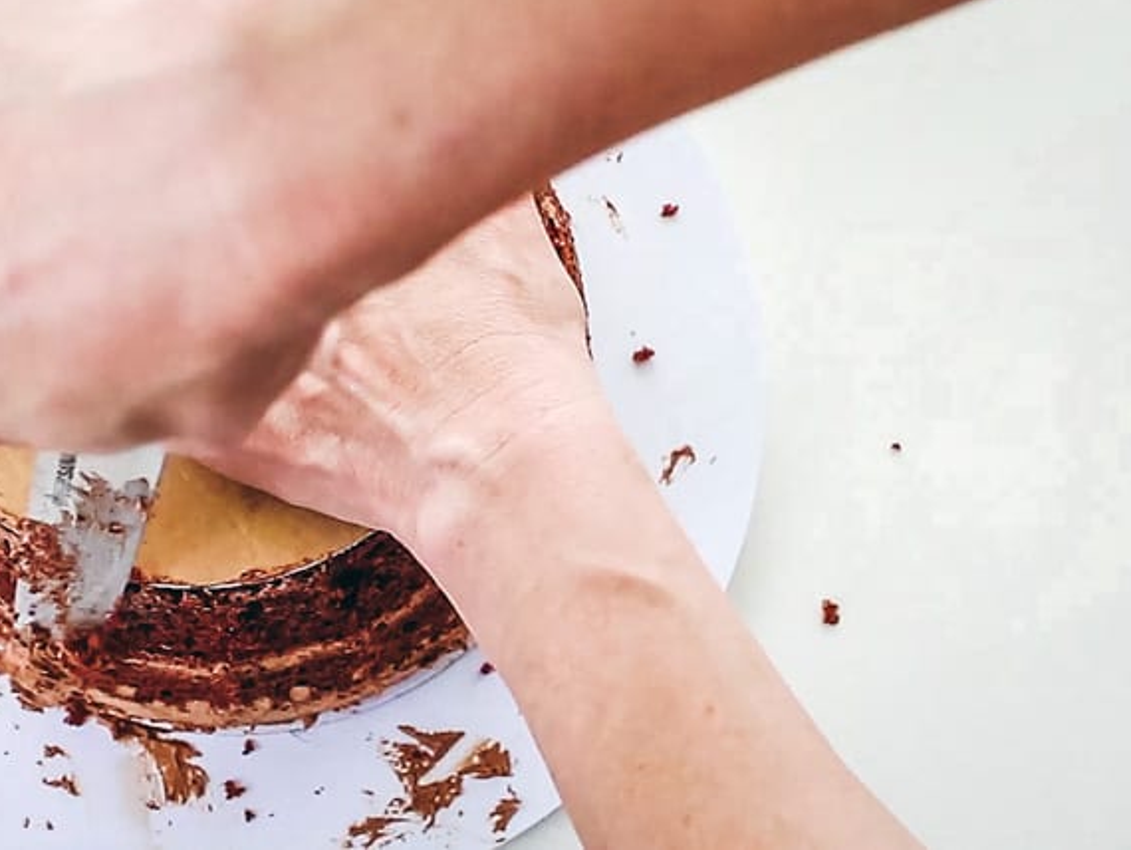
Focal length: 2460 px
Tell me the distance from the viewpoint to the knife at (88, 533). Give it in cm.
about 59.9 centimetres
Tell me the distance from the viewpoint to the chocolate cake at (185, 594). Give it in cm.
about 62.0 centimetres
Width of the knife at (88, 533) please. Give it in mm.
about 28 millimetres
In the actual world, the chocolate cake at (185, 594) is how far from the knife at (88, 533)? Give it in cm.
about 3.5 centimetres
